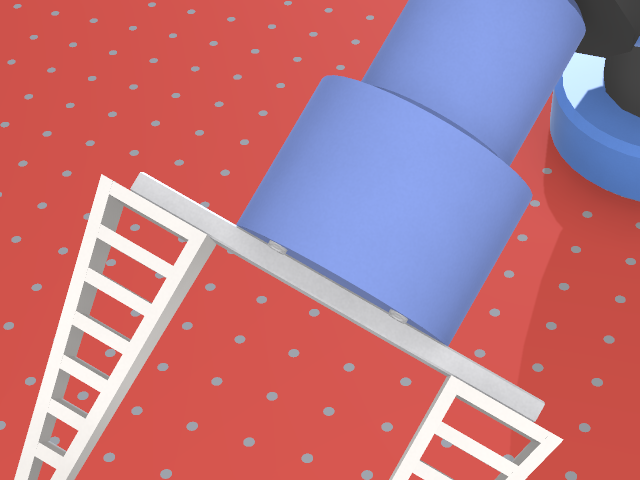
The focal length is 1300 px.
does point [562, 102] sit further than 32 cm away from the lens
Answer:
yes
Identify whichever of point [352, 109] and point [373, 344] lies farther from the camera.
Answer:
point [373, 344]
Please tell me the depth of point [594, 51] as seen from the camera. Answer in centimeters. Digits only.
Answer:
36.1
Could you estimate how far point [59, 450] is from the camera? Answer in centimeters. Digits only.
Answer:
33.6
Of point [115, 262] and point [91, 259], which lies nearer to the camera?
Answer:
point [91, 259]
